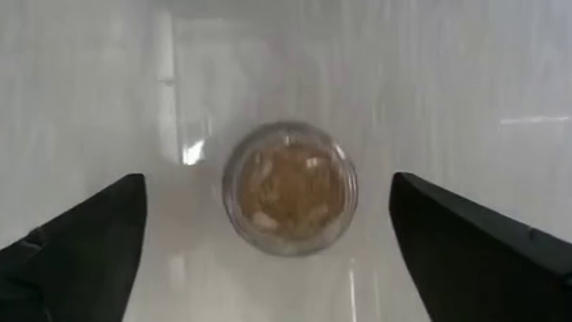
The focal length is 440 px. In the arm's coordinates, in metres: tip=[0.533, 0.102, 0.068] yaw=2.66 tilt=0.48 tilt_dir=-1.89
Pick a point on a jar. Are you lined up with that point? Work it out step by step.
Jar: at (290, 188)
Going straight down, the gripper lands at: (279, 196)
Offset right in the picture ≈ 0.003 m
Offset up in the picture ≈ 0.003 m
Picture right, in the arm's axes = (cos(yaw), sin(yaw)) = (cos(2.66), sin(2.66)) = (-0.886, 0.463)
Picture up, in the arm's axes = (-sin(yaw), cos(yaw)) = (-0.463, -0.886)
Move = offset right × picture right + offset up × picture up = 0.003 × (-0.886, 0.463) + 0.003 × (-0.463, -0.886) = (-0.004, -0.001) m
New position = tip + move = (0.533, 0.102) + (-0.004, -0.001) = (0.529, 0.101) m
Distance to move = √((-0.004)² + (-0.001)²) = 0.004 m
Lined up (within 0.02 m)? 0.004 < 0.02, so yes
